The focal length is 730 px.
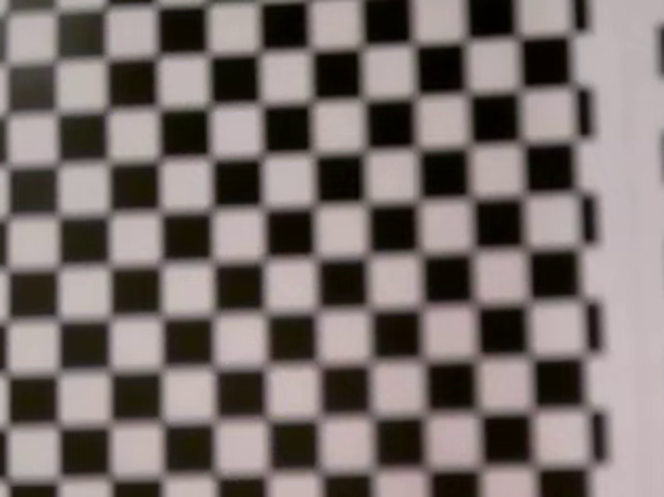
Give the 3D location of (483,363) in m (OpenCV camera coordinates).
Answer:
(0.020, 0.015, 0.096)

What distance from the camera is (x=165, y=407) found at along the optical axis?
104mm

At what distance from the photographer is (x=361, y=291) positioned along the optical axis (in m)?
0.10

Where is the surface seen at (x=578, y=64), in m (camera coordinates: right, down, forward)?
(0.033, -0.025, 0.099)

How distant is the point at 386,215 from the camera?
0.332 feet

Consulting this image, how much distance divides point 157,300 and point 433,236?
0.04 meters

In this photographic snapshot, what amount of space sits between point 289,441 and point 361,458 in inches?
0.40

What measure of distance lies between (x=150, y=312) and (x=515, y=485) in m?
0.06

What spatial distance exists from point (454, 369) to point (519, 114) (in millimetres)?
36

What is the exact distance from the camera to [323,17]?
10.6 centimetres

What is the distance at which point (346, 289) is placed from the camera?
3.97 inches

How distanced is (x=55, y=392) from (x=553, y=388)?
0.223 ft

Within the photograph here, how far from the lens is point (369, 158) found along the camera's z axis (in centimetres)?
10.3

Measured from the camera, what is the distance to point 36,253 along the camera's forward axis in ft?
0.36

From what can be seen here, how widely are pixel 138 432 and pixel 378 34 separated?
0.06 meters

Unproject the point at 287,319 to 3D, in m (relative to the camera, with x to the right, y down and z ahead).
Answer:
(-0.006, 0.010, 0.102)

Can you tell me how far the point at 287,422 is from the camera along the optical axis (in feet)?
0.33

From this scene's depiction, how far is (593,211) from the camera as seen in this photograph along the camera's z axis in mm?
96
